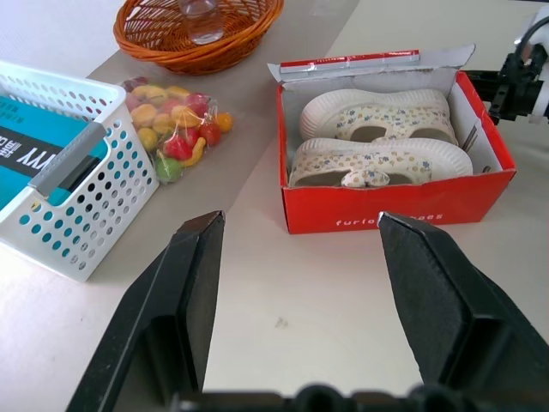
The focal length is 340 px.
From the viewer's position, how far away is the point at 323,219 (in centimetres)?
32.8

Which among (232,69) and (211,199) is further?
(232,69)

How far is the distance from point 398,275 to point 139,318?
0.066 metres

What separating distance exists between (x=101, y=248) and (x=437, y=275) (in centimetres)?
35.7

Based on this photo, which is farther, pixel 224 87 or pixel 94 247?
pixel 224 87

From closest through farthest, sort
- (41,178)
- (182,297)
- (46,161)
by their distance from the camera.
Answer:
(182,297)
(41,178)
(46,161)

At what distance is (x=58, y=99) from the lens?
1.194 feet

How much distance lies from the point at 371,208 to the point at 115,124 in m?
0.254

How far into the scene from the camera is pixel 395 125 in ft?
1.129

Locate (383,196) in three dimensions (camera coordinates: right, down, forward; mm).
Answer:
(95, -8, 296)

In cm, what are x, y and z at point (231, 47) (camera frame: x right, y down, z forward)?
(-6.1, -21.7, 46.2)

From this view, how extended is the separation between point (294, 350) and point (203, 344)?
244 millimetres

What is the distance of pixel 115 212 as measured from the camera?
35.6 centimetres

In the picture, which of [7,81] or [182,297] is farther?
[7,81]

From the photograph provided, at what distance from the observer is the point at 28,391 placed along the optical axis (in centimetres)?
29.6

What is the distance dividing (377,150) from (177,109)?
0.806 feet

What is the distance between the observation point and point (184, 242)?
0.075m

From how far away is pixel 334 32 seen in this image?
562mm

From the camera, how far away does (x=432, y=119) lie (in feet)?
1.135

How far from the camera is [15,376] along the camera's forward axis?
11.97 inches

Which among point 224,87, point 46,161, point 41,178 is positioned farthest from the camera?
point 224,87

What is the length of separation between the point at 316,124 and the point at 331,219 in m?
0.106

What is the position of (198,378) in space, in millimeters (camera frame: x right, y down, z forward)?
(-16, 37, 71)
